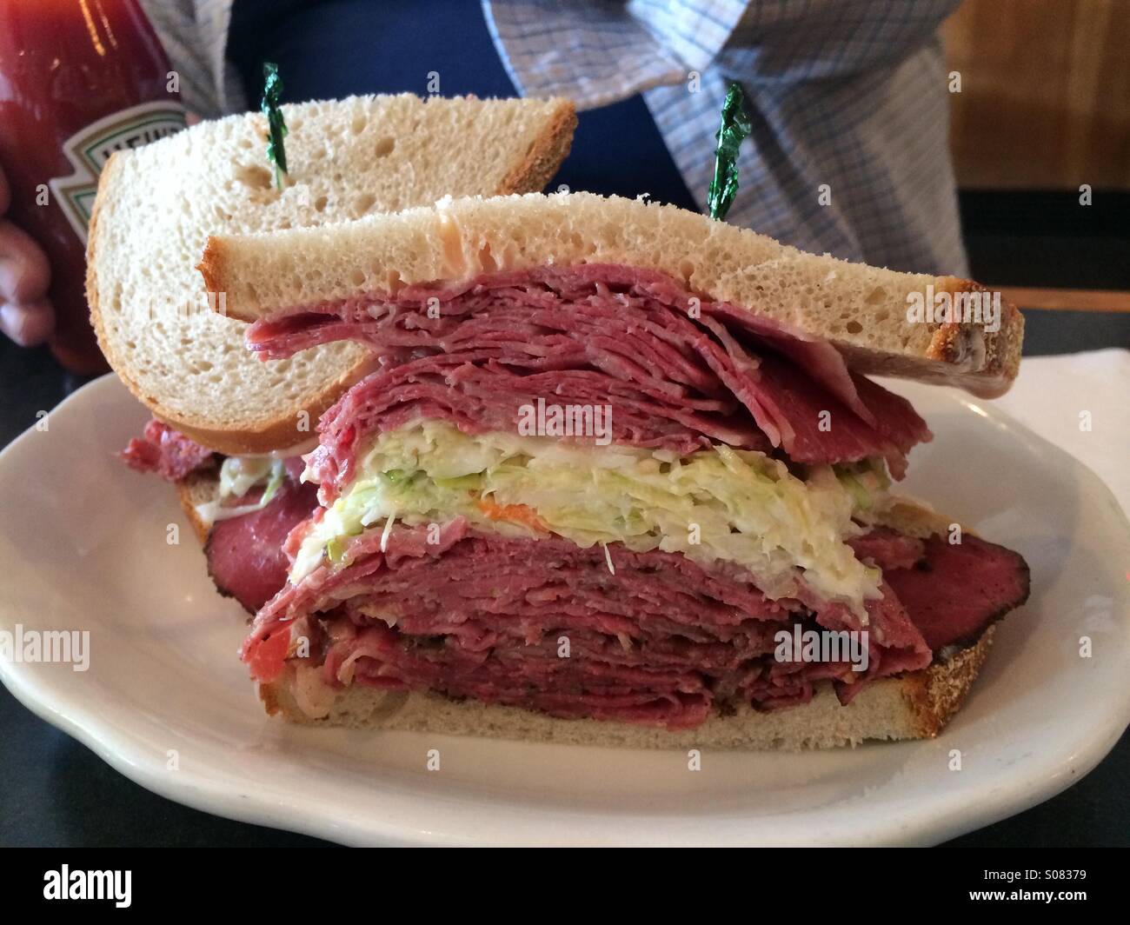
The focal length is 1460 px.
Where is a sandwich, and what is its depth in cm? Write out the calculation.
Location: (617, 482)
Edge pixels: (210, 301), (1018, 555)
Size in the image = √((1018 − 210)² + (555 − 301)²) = 847 px
Real size ≈ 14.5 cm
Depth = focal length × real size / size in the image = 1460 × 14.5 / 847 = 25.0 cm
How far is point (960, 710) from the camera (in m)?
0.26
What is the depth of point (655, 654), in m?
0.26
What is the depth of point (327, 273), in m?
0.24
